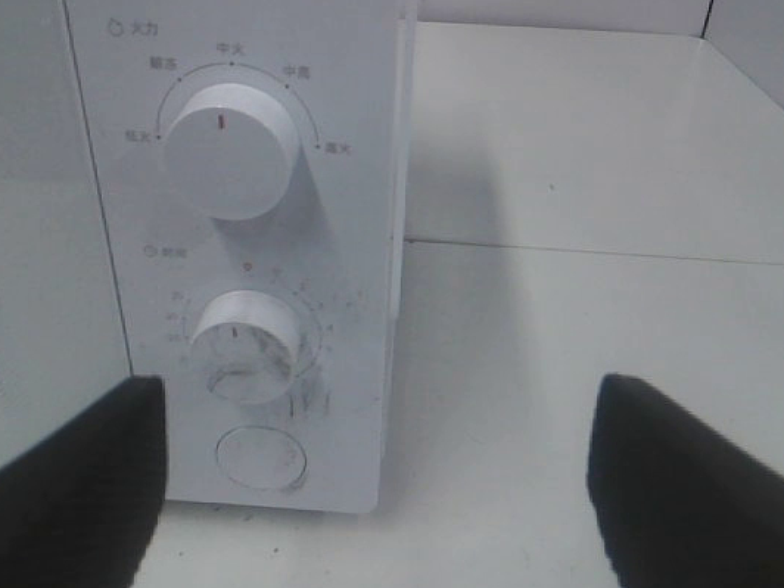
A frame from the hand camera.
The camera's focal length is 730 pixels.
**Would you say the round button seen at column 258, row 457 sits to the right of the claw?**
No.

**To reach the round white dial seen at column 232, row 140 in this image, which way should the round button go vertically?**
Up.

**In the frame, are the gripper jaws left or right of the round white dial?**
Right.

